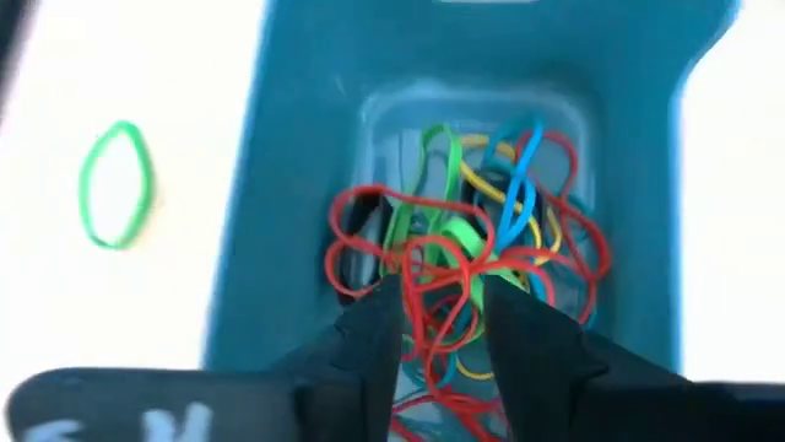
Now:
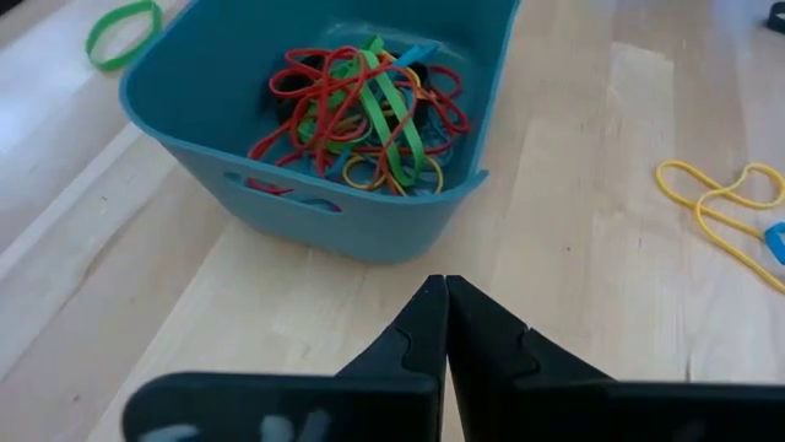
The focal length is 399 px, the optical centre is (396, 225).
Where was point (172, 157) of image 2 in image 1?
hidden
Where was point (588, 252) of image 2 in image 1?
out of view
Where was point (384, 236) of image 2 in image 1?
out of view
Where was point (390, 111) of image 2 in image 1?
hidden
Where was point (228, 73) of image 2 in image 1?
[279, 318]
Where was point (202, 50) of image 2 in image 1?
[244, 348]
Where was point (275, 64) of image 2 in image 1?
[321, 229]
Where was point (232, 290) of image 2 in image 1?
out of view
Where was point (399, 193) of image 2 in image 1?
hidden
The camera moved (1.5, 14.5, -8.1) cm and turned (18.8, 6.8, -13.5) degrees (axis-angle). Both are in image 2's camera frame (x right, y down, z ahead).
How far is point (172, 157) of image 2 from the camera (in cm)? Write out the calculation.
Same point in image 1: hidden, so can't triangulate
Depth ≈ 23.2 cm
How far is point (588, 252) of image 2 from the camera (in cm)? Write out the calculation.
Same point in image 1: out of view, so can't triangulate
Depth ≈ 21.6 cm
